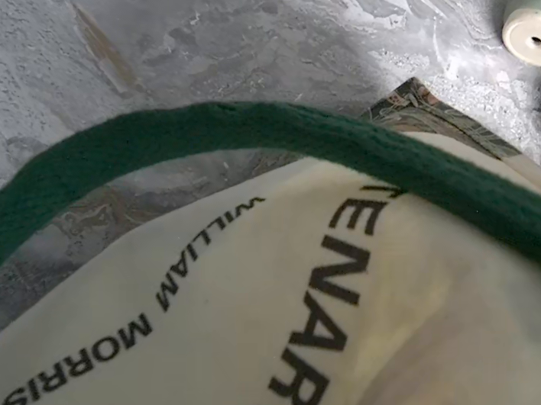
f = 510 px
**Question:** Tell me how far into the scene the spot at (x=494, y=98) sits, measured from the camera.
**Answer:** 35.0 centimeters

**Question:** So how far away from us is the spot at (x=526, y=1) in this picture?
**Answer:** 31.8 centimeters

**Question:** Does the gap between the lens and the spot at (x=331, y=265) exceed 24 centimeters?
**Answer:** No

**Question:** In this photo, does the spot at (x=218, y=96) lie less than 60 centimeters from the point the shot was taken from?
**Answer:** Yes

**Question:** Where along the depth axis is the spot at (x=149, y=55), counting from the camera?
**Answer:** 28.9 centimeters

